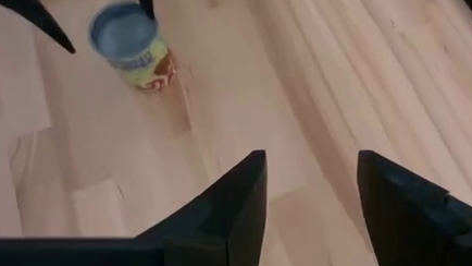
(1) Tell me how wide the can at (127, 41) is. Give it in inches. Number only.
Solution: 2.3
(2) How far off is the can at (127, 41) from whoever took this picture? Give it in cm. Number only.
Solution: 33.6
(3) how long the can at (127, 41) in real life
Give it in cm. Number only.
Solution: 9.9
